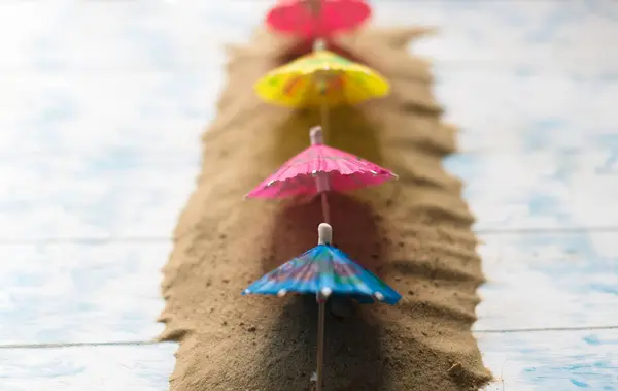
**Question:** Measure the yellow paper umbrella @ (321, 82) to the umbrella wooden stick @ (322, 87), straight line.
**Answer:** Approx. 0.3 cm

